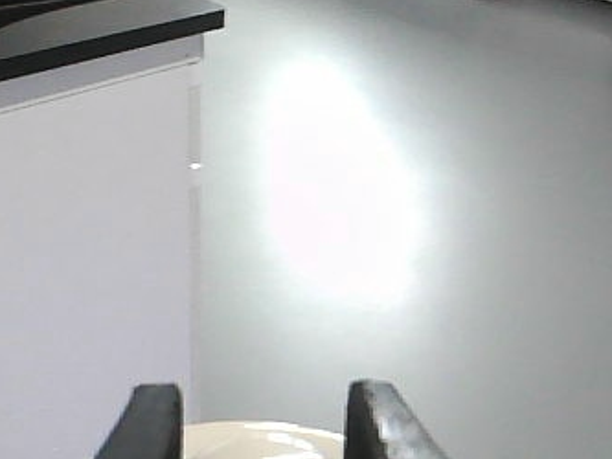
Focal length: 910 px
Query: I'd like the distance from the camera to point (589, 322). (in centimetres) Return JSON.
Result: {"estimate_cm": 196}
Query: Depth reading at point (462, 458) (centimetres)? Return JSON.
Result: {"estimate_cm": 159}
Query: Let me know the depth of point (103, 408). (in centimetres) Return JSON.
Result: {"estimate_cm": 134}
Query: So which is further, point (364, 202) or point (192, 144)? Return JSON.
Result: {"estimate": "point (364, 202)"}
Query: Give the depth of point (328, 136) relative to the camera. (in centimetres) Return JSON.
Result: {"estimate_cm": 275}
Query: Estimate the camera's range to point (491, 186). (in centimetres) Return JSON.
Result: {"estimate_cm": 250}
